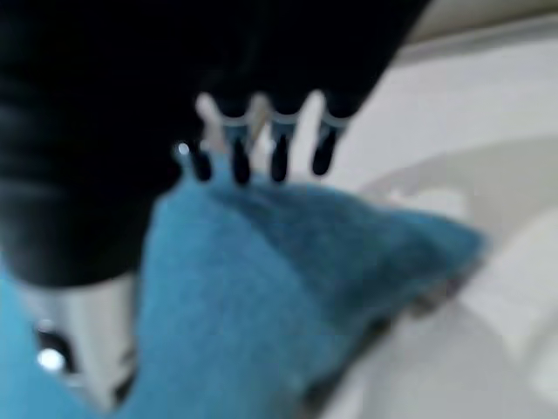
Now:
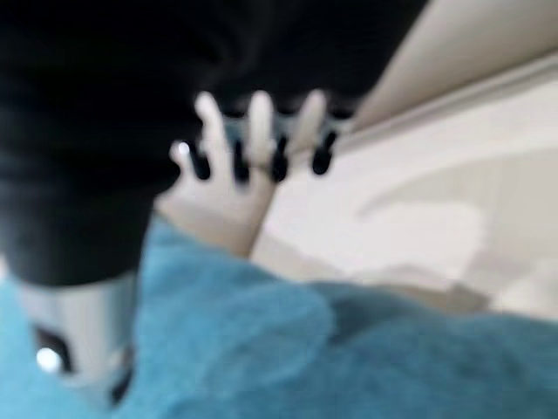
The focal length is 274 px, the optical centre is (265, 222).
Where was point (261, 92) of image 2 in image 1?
on the gripper
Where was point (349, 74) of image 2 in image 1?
on the gripper
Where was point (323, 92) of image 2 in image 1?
on the gripper
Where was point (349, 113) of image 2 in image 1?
on the gripper
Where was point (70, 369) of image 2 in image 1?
on the gripper
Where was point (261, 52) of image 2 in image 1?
on the gripper
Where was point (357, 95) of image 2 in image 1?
on the gripper
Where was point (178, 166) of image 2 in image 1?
on the gripper
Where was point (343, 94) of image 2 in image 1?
on the gripper
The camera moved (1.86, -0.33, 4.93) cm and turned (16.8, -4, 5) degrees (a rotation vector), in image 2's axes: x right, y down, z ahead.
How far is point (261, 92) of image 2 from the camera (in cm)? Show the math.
In image 1: it moves with the camera, so can't triangulate
Depth by eye ≈ 8.3 cm
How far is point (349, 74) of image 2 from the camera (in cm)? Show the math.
In image 1: it moves with the camera, so can't triangulate
Depth by eye ≈ 7.7 cm
